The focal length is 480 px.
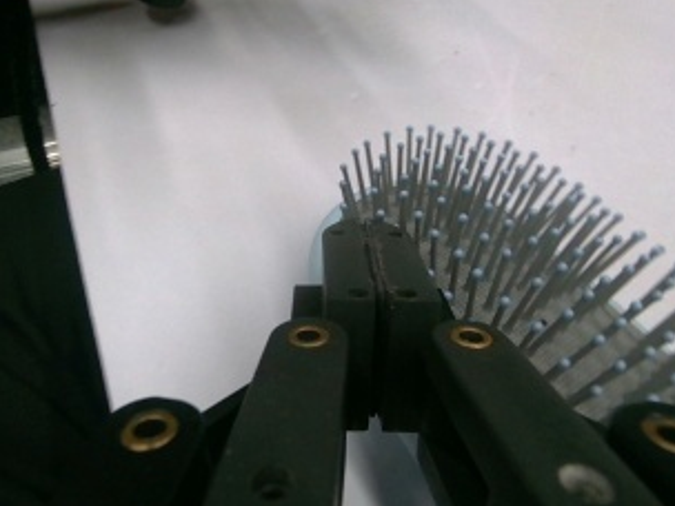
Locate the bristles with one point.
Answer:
[520,260]

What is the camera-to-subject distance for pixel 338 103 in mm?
193

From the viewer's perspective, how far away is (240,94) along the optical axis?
0.192 m

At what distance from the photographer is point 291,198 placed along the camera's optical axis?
0.526 ft

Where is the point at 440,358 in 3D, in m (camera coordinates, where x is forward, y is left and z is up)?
(0.069, -0.015, -0.015)

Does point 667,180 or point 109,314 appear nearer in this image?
point 109,314

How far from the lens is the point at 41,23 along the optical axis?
21.2cm

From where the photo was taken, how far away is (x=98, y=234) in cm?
14.5

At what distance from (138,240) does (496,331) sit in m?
0.111

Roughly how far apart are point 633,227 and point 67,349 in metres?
0.206

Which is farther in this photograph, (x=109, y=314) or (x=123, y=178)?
(x=123, y=178)

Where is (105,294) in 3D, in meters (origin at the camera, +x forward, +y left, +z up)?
(0.133, 0.065, -0.011)

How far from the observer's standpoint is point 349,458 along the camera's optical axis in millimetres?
114

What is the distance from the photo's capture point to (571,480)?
1.89 inches

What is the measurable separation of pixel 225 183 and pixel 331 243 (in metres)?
0.074

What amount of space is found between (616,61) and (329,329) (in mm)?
230

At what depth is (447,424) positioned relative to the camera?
71mm

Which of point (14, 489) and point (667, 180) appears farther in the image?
point (667, 180)
